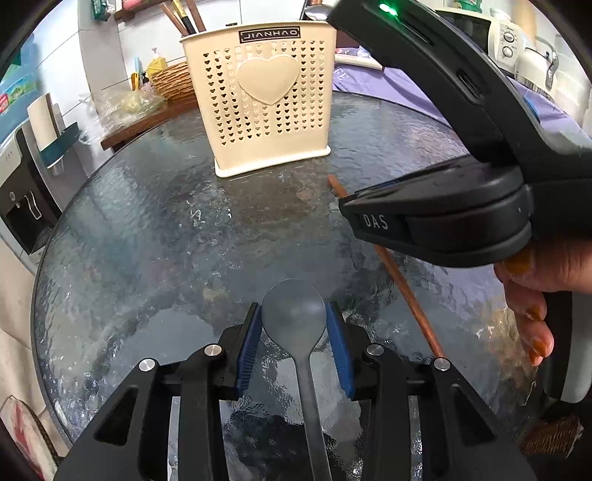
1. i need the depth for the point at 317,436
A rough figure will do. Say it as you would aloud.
nine centimetres
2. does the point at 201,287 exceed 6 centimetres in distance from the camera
yes
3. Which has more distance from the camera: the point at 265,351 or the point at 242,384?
the point at 265,351
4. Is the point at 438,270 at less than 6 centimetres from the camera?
no
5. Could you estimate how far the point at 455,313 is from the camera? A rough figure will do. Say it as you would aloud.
twelve centimetres
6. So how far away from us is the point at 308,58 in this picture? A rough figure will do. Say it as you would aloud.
fifteen centimetres
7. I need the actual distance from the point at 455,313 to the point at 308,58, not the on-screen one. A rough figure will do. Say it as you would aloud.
twenty-four centimetres
